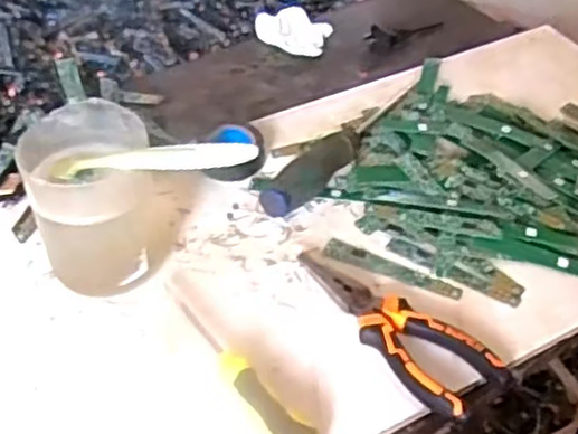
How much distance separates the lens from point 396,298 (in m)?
0.50

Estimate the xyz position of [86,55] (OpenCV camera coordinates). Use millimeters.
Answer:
(-342, -274, 1366)

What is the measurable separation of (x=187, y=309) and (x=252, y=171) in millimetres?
135

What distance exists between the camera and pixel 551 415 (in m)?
0.88

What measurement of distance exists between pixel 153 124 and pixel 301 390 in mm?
260

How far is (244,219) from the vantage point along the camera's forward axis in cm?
56.7

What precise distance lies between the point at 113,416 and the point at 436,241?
24.2cm

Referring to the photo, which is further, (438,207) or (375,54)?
(375,54)

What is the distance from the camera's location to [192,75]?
70.6 centimetres

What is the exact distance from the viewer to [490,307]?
1.688ft

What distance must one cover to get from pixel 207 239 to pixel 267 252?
0.143 ft

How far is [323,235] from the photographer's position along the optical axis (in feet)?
1.83

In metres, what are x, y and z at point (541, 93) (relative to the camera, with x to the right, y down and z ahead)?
(0.219, -0.107, 0.675)

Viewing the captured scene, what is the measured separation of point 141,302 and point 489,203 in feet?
0.83

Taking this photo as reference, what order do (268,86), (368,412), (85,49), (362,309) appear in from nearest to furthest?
(368,412) < (362,309) < (268,86) < (85,49)

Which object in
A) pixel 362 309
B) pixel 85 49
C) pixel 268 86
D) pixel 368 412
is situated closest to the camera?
pixel 368 412

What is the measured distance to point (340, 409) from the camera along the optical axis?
0.45 m

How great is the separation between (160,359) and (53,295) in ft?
0.28

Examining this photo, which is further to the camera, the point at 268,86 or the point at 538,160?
the point at 268,86

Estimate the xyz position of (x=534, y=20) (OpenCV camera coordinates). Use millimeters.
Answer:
(446, -356, 1415)

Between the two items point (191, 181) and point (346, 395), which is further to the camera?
point (191, 181)

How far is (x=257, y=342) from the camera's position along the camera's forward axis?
1.609 feet

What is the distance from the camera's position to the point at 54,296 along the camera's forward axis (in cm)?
51.8
